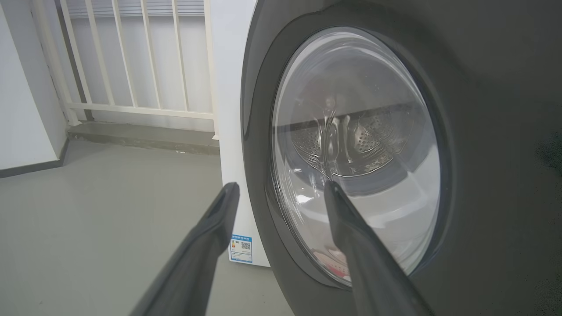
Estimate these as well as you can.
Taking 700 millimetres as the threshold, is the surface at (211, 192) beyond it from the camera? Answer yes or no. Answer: yes
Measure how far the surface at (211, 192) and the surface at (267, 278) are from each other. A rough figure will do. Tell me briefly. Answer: approx 450 millimetres
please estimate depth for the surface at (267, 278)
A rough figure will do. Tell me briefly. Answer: I'd estimate 611 millimetres.
